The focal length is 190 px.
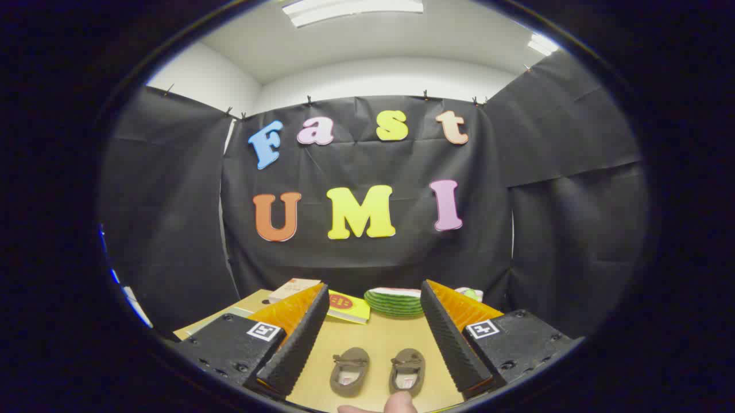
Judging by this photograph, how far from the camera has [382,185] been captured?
3.096ft

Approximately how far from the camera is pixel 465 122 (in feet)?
3.053

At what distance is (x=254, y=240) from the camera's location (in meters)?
0.955

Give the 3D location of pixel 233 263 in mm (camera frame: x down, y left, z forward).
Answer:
(385, 954, 965)

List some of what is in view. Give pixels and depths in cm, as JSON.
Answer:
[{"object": "pale book", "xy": [294, 288], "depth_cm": 69.6}, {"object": "yellow booklet", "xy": [347, 306], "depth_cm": 66.1}, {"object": "wooden table", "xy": [372, 338], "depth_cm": 50.5}]

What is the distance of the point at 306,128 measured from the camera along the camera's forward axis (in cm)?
95.9

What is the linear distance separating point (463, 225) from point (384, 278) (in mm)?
521

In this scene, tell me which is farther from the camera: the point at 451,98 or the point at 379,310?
the point at 451,98

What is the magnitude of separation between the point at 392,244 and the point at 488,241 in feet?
1.781

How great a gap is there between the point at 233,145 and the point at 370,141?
97.0 cm

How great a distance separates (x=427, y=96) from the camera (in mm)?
986

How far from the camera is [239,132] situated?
0.972 metres

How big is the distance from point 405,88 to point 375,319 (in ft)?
5.038

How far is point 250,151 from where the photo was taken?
0.987 m

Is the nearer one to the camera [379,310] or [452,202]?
[379,310]

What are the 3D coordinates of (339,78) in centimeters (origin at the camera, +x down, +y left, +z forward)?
(-117.7, 26.7, 104.5)

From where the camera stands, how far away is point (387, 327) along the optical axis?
58.0 centimetres
